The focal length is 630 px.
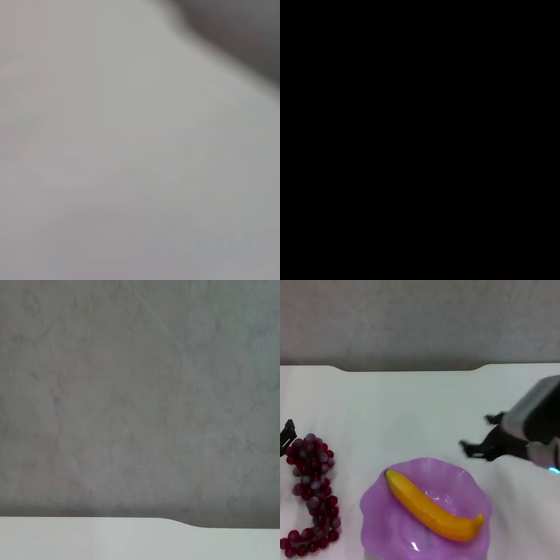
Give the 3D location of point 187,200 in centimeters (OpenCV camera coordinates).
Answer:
(3.1, 3.9, 41.1)

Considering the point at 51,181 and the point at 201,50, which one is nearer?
the point at 51,181

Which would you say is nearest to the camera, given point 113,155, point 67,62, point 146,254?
point 146,254

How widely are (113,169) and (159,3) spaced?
24.7 centimetres

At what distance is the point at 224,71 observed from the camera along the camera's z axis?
1.737 ft

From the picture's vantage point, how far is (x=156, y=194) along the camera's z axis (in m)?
0.410

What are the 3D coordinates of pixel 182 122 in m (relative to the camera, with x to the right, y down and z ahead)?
(0.032, -0.013, 0.473)

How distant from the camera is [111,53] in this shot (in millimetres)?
532

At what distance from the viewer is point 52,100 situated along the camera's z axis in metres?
0.469

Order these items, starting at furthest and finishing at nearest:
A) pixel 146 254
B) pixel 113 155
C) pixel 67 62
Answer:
1. pixel 67 62
2. pixel 113 155
3. pixel 146 254

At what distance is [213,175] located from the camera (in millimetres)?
433

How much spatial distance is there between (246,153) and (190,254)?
110 millimetres

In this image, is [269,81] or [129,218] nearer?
[129,218]

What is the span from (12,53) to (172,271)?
0.239 m

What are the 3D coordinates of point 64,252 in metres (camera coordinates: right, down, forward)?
(-0.042, 0.063, 0.360)

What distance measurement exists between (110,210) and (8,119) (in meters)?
0.108

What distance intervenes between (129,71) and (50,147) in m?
0.119

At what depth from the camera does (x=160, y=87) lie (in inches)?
19.79

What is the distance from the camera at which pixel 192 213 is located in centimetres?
40.1

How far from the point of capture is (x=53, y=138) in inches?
17.14

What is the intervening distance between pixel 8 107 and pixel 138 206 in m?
0.127

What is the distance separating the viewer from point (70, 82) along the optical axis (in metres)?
0.491

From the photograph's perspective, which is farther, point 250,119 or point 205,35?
point 205,35
